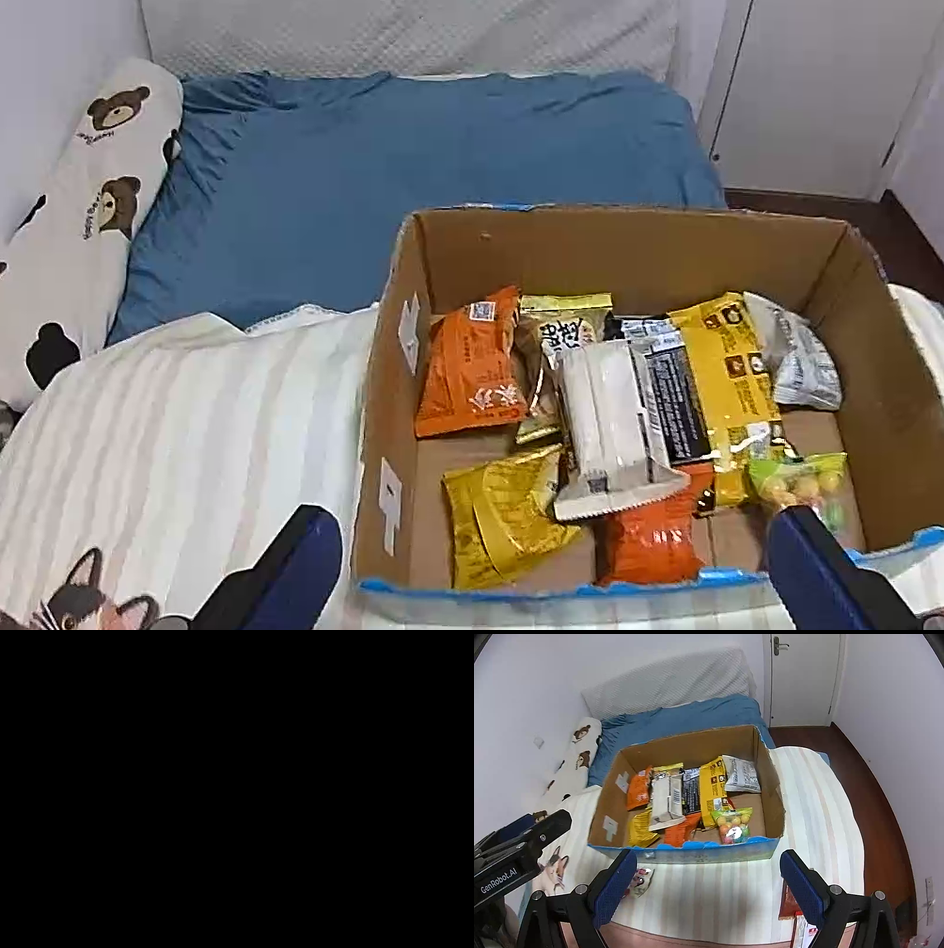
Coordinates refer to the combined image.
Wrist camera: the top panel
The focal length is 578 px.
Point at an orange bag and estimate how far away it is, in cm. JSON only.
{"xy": [468, 367], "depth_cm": 38.0}
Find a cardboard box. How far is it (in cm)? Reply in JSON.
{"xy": [905, 367], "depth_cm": 33.6}
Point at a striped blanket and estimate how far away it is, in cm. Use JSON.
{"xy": [172, 443], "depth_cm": 34.9}
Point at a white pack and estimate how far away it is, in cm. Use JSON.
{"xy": [609, 424], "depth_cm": 32.9}
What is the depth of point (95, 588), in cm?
27.3
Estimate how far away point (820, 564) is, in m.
0.087
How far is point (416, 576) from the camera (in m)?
0.334
